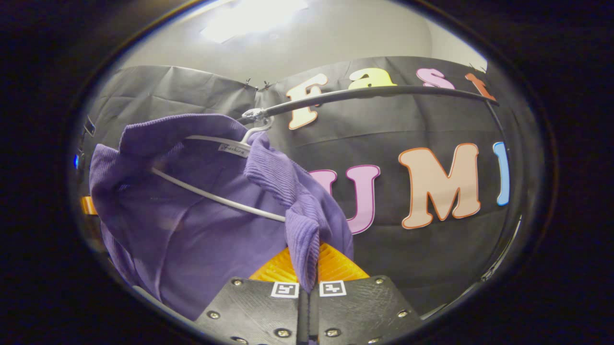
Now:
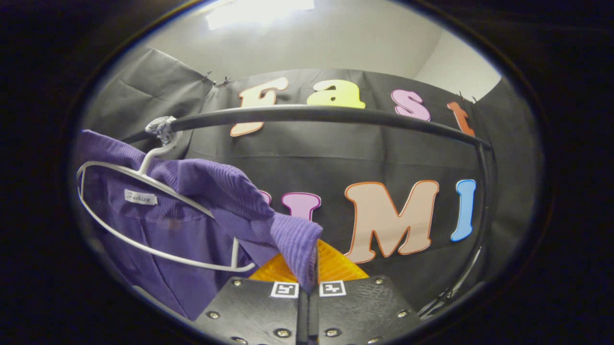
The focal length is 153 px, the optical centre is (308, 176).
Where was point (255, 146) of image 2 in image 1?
[315, 134]
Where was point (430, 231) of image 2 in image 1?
[478, 193]
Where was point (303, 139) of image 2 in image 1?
[355, 121]
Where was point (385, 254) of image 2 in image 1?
[441, 217]
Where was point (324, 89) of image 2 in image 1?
[359, 78]
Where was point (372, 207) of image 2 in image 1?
[423, 170]
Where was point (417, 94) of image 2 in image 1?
[437, 70]
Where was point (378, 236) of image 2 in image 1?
[433, 198]
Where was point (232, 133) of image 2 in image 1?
[291, 127]
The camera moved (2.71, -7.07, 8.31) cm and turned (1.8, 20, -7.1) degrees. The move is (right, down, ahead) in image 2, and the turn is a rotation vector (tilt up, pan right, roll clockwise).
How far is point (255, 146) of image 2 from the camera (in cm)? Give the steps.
Same point in image 1: (315, 134)
Lens distortion: too large to triangulate
Depth: about 53.6 cm
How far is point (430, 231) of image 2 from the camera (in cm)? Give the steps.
Same point in image 1: (478, 193)
Lens distortion: too large to triangulate
Depth: about 37.2 cm
